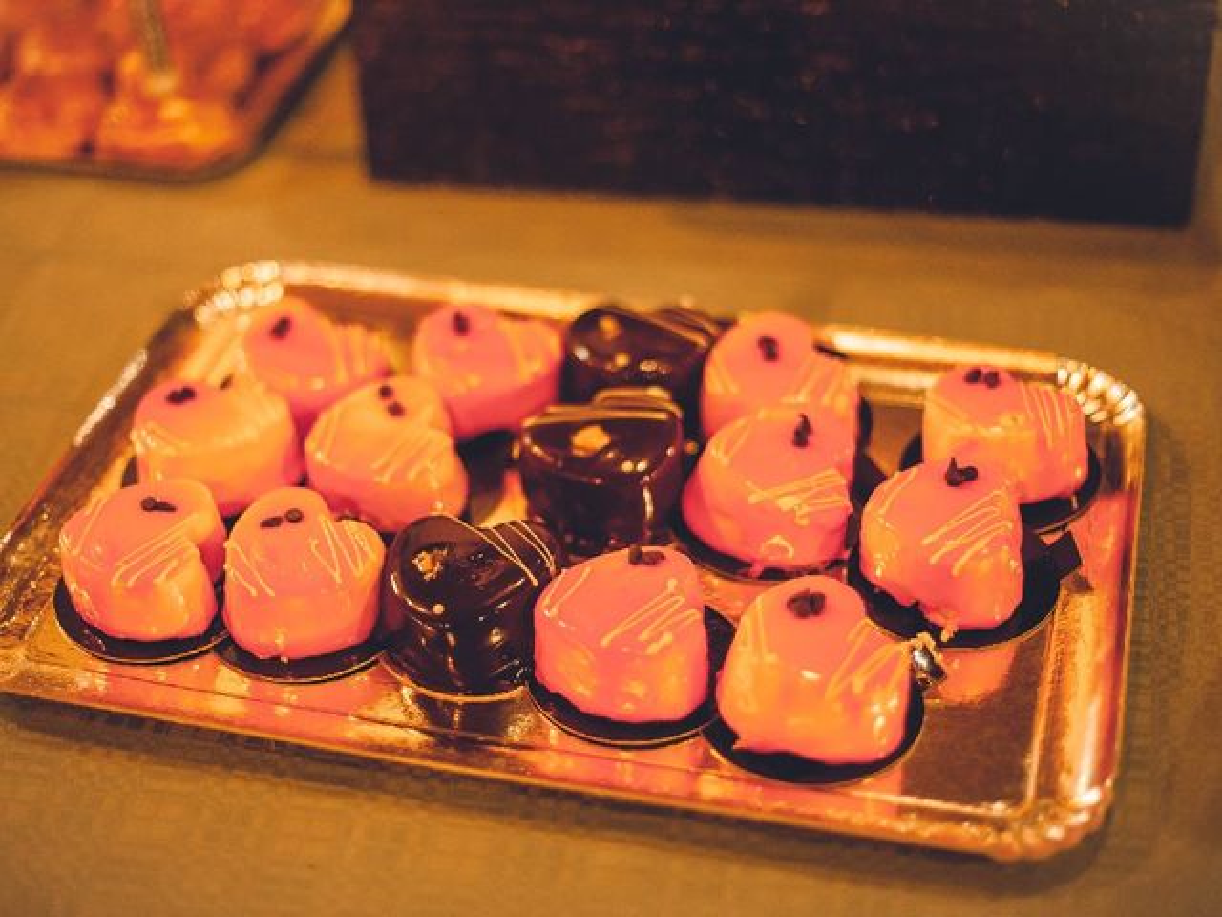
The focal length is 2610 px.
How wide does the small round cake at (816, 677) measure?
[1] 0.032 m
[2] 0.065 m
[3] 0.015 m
2
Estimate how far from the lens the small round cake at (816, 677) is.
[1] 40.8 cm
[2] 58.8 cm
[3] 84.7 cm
3
